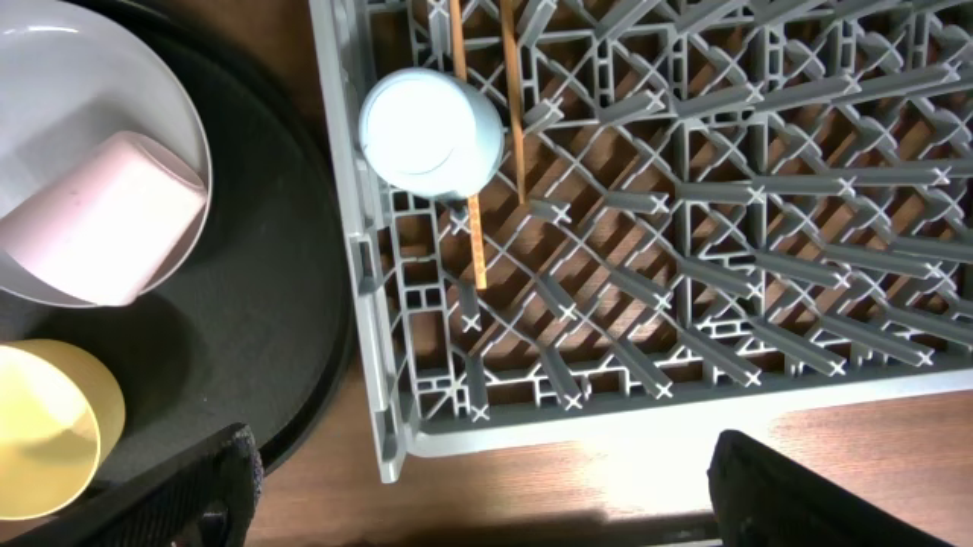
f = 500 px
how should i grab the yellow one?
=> grip it gently by the rim or sides
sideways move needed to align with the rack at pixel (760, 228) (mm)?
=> 195mm to the right.
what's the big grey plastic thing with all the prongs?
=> a dish rack
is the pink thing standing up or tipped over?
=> tipped over on its side
